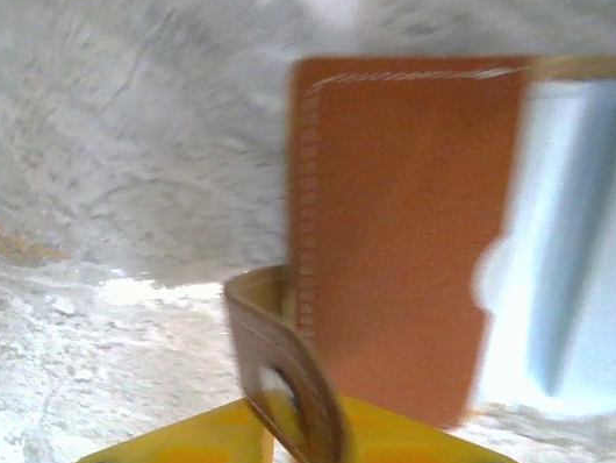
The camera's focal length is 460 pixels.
Seen from the camera, the spot at <352, 79> lies at a depth of 99 mm.
The depth of the spot at <468, 327> is 125 mm.
The z-distance from the camera to the spot at <20, 269> is 105 mm.
Seen from the camera, the spot at <417, 263> lies at a depth of 113 mm.
The nearer to the camera, of the spot at <534, 308> and the spot at <335, 7>, is the spot at <335, 7>.
